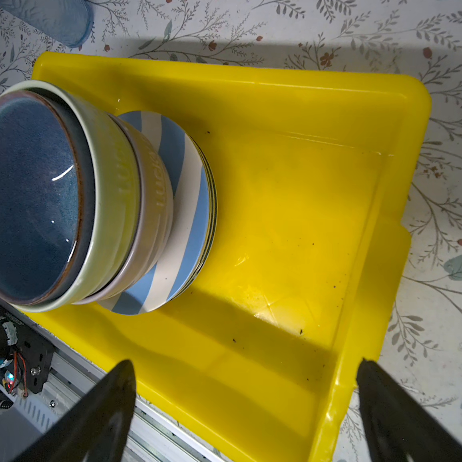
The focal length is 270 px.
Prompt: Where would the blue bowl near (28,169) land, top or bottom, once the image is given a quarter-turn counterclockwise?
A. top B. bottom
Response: B

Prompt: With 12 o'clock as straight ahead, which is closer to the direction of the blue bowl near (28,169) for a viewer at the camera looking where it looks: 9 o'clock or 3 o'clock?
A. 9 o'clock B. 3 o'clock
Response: A

